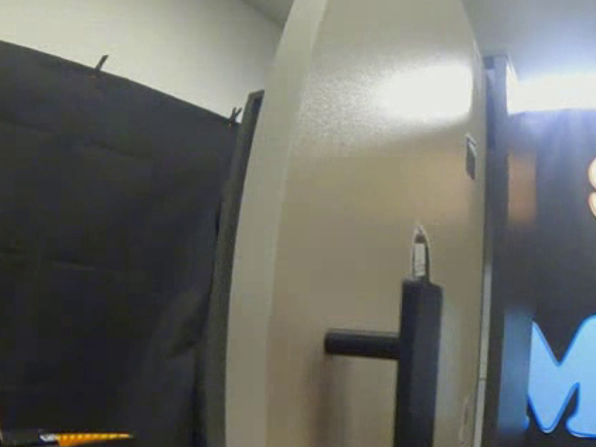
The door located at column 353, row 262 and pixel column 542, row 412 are 845 millimeters apart.
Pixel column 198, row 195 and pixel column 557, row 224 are 1087 millimeters apart.
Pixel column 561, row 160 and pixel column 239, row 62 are 1644 millimeters apart.
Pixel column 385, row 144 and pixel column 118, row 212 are 1339 millimeters apart.
